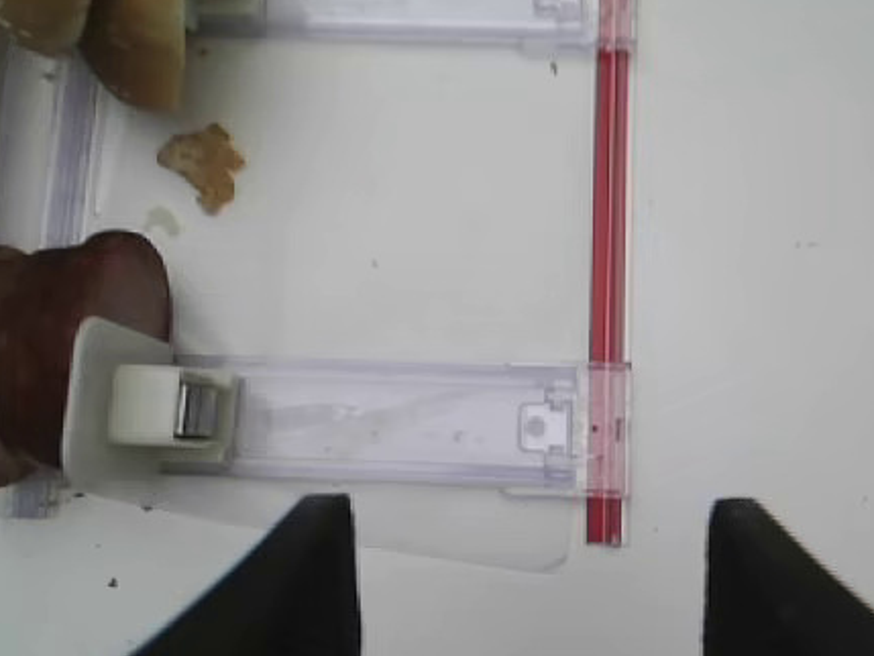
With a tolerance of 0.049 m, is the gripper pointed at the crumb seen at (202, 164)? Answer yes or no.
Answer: No
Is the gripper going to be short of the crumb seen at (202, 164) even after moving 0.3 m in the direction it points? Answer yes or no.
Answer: No
